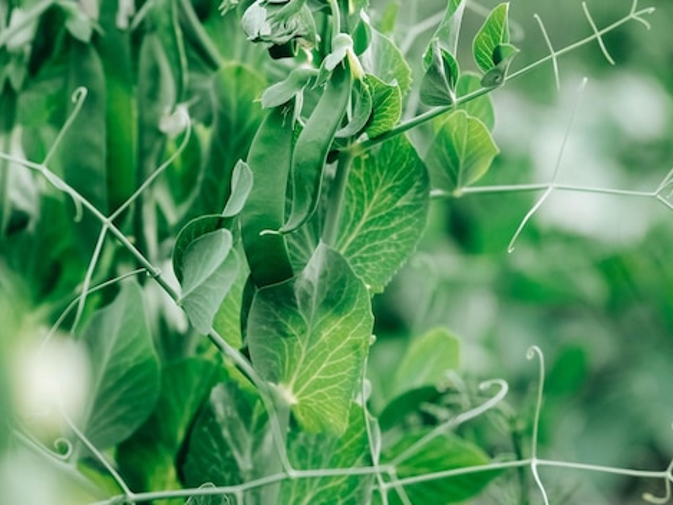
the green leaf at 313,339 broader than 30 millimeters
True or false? True.
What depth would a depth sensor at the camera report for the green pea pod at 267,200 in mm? 594 millimeters.
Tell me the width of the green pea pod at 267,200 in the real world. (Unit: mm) 14 millimeters.
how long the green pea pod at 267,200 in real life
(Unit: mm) 67 millimeters.
